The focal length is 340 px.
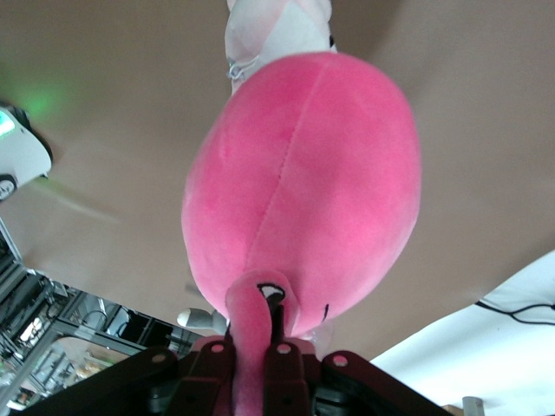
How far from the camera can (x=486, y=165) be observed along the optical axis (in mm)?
473

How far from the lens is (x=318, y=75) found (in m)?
0.168

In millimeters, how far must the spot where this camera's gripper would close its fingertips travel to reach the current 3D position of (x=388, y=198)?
94

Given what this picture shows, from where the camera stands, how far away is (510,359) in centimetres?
82.3

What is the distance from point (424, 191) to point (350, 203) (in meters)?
0.423

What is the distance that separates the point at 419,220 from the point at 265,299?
0.511 m

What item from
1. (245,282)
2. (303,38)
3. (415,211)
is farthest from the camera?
(303,38)

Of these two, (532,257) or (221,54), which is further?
(532,257)

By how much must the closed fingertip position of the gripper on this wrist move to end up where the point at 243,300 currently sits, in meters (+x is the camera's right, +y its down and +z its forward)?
(-0.004, -0.029, -0.037)

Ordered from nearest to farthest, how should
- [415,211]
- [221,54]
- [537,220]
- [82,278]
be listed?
1. [415,211]
2. [221,54]
3. [537,220]
4. [82,278]

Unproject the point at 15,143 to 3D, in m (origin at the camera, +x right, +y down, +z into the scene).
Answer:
(-0.480, -0.124, 0.604)

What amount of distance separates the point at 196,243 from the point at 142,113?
46.7 centimetres

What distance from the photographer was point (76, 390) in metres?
0.097

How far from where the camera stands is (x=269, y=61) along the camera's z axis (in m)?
0.245

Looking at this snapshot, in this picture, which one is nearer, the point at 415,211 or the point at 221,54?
the point at 415,211

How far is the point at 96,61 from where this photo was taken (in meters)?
0.506

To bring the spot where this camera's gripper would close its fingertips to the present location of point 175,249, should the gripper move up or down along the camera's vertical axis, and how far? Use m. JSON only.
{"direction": "down", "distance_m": 0.032}

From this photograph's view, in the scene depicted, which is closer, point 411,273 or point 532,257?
point 532,257

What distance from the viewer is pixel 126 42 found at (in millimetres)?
472

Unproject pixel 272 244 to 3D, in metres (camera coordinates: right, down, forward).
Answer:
(-0.003, 0.015, 0.148)

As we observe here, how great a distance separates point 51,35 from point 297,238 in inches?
21.96

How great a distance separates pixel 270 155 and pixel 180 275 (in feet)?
2.793

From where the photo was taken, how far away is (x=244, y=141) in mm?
164

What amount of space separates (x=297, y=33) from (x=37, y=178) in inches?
30.77

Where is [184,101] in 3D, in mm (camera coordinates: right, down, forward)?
(-149, -171, 521)

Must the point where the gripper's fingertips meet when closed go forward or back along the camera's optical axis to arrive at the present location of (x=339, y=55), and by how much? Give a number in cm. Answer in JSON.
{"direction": "forward", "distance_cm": 2.3}

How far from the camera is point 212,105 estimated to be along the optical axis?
0.513 m
